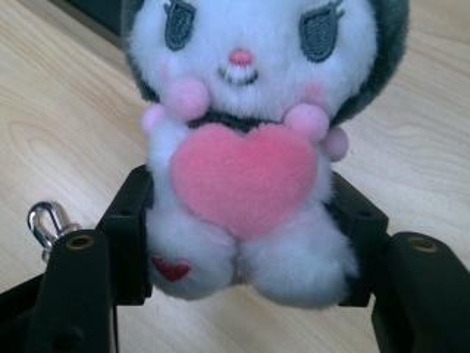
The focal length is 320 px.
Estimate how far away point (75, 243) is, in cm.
7.0
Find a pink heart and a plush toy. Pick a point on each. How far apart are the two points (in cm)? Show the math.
Pink heart: pixel (243, 177), depth: about 5.9 cm
Plush toy: pixel (259, 69), depth: about 5.9 cm
Offset across the image: about 2.0 cm
Depth offset = 5.9 - 5.9 = 0.0 cm
Straight-line distance = sqrt(offset across the image^2 + depth offset^2) = sqrt(2.0^2 + 0.0^2) = 2.0 cm
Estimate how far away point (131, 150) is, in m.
0.220
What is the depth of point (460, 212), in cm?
19.0
